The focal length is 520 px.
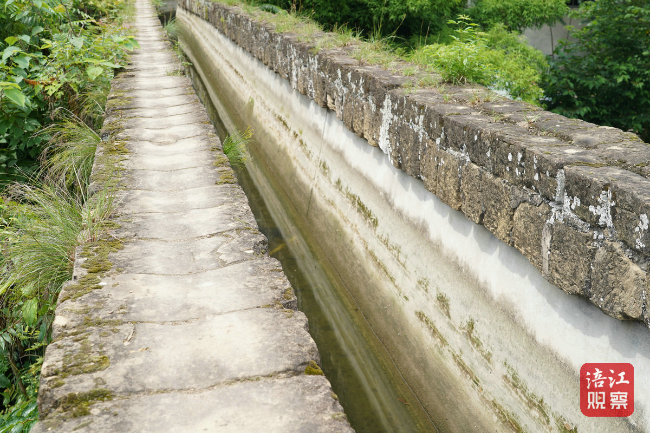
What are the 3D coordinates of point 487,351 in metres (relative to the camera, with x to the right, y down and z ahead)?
(0.87, 0.72, 2.77)

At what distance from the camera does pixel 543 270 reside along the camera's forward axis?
223cm

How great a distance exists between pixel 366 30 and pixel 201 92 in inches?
148

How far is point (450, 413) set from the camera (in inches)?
119

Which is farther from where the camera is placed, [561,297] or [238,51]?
[238,51]

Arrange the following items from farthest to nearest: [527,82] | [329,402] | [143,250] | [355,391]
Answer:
[527,82] > [355,391] > [143,250] > [329,402]

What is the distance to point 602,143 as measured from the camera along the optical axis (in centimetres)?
232

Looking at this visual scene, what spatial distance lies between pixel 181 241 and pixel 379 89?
1.84 metres

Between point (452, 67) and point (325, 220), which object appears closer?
point (452, 67)

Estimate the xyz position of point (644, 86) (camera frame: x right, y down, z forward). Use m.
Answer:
(4.79, -1.96, 7.76)

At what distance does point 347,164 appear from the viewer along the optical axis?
479cm

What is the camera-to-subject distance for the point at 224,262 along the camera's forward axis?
2717mm

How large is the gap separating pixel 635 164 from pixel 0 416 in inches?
126

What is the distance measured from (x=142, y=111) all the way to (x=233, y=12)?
202 inches

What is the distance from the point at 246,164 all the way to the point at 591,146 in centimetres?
532

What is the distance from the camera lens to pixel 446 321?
317 centimetres

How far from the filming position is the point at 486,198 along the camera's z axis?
8.54 feet

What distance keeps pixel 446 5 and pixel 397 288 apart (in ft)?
25.7

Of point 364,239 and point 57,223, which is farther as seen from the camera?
point 364,239

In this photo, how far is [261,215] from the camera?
584cm

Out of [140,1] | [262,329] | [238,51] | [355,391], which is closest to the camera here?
[262,329]

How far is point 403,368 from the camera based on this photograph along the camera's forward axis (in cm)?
355

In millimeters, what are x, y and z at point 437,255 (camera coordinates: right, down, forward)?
(716, 249, 3279)
